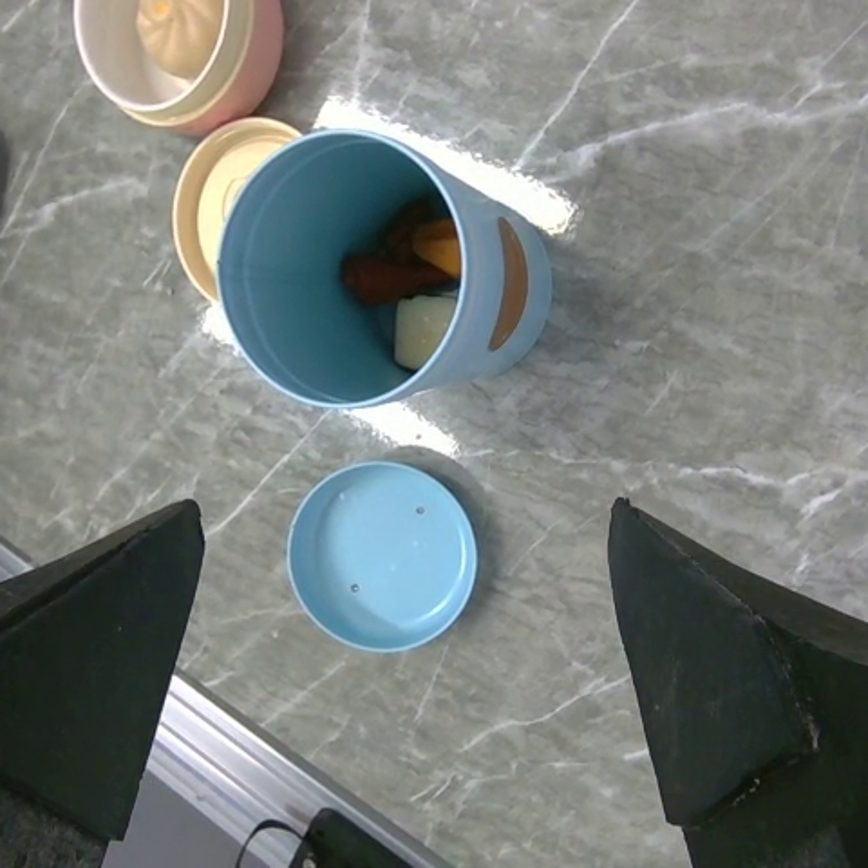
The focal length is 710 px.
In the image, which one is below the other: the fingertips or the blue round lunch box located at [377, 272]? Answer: The fingertips appear below the blue round lunch box located at [377, 272] in the image.
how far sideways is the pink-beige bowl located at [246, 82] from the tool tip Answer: It's 100 mm left.
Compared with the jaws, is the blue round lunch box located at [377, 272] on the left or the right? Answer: Left!
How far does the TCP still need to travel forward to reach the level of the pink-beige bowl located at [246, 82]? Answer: 332 mm from the fingertips.
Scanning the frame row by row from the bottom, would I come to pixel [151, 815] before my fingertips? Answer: Yes.
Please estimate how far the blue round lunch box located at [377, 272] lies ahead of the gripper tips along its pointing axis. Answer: Roughly 225 mm.
